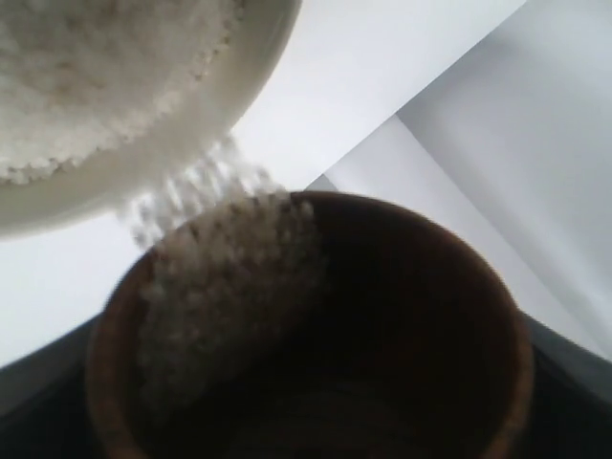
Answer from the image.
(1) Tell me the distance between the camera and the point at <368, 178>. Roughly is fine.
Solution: I'd estimate 15 inches.
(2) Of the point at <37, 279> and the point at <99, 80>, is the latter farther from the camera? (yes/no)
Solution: No
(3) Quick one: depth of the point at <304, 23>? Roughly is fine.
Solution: 9 inches, roughly.
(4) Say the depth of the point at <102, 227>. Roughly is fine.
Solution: Somewhere near 10 inches.
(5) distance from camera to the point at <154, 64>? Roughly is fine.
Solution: Around 6 inches.
